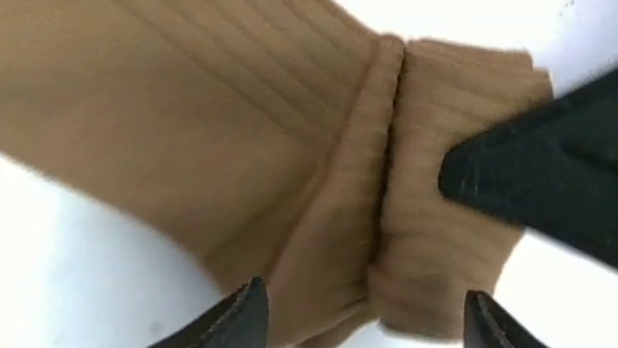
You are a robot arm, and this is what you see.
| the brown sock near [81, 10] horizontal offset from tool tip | left by 6 cm |
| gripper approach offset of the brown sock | 4 cm |
